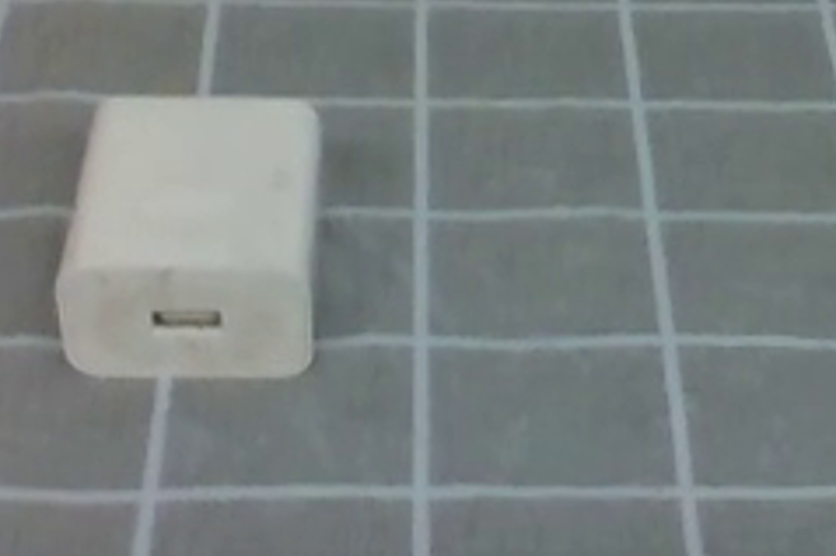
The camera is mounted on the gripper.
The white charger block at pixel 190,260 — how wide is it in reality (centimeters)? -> About 4.5 centimeters.
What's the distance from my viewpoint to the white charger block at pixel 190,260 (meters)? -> Approximately 0.384 meters.
